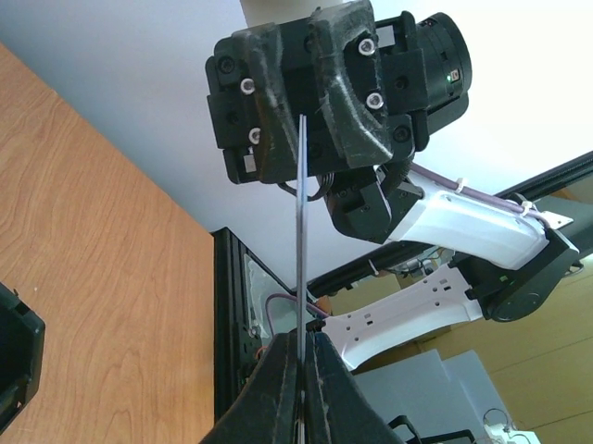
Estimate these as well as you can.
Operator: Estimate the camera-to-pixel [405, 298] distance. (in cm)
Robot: ~46.1 cm
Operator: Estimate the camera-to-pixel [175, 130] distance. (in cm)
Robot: ~57.5 cm
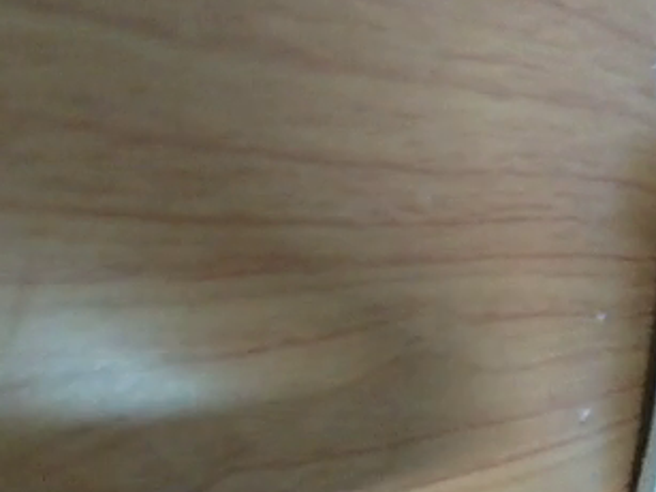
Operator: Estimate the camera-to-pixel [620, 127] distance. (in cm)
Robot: ~11.1 cm
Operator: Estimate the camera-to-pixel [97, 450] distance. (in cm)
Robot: ~7.4 cm
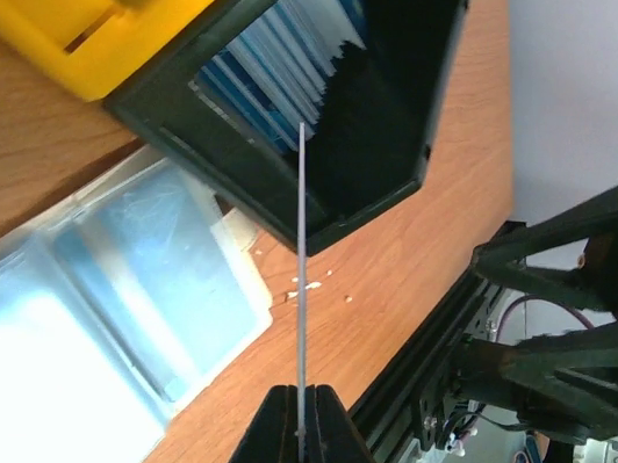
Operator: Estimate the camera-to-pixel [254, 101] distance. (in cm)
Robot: ~20.8 cm
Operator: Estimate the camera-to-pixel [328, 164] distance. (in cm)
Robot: ~22.9 cm
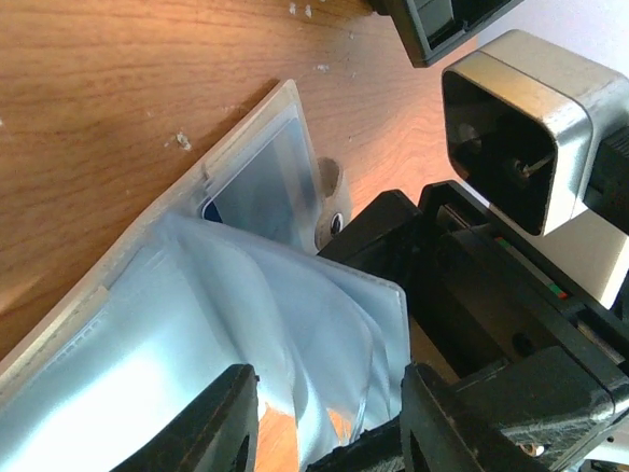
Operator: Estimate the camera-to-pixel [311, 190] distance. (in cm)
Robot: ~18.5 cm
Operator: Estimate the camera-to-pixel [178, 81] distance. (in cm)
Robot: ~11.2 cm
